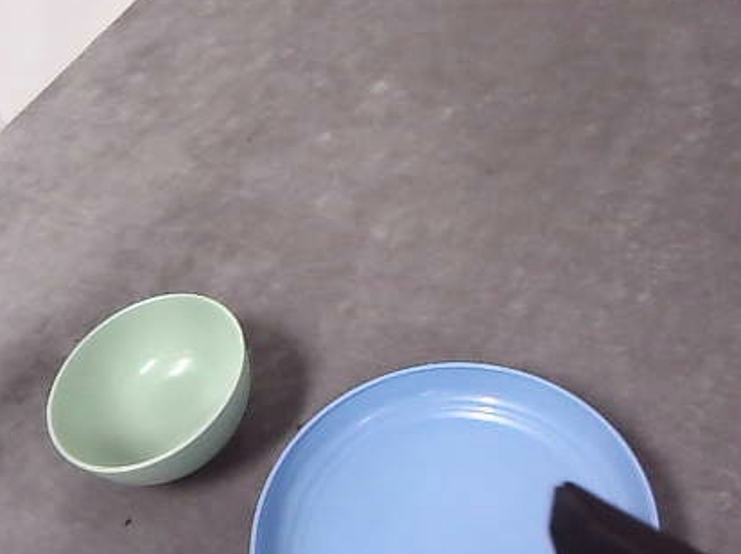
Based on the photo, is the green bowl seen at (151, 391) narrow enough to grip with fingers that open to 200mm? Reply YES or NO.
YES

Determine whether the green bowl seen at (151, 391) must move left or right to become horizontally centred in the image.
right

